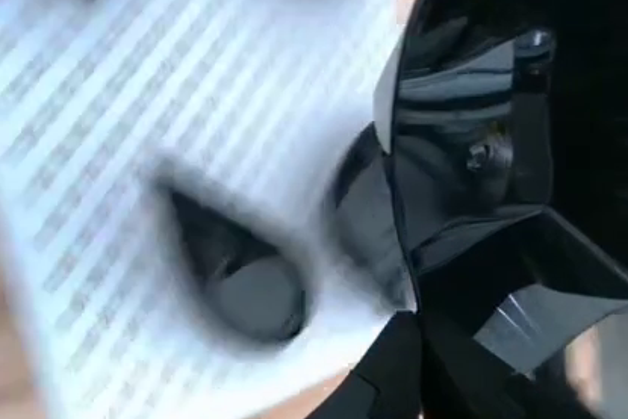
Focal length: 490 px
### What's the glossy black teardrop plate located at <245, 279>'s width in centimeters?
That'd be about 3.7 centimetres.

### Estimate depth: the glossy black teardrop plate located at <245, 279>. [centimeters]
I'd say 21.3 centimetres.

